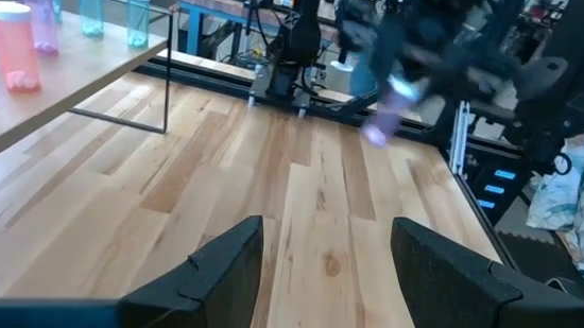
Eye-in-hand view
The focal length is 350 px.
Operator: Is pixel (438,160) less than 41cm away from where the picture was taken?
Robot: Nope
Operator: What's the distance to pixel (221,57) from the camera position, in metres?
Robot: 2.536m
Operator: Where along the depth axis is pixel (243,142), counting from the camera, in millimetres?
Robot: 587mm
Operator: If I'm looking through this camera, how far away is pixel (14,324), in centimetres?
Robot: 3.4cm
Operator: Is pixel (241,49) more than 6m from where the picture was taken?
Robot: Nope
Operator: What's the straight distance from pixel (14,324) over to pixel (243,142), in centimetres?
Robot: 55.8cm
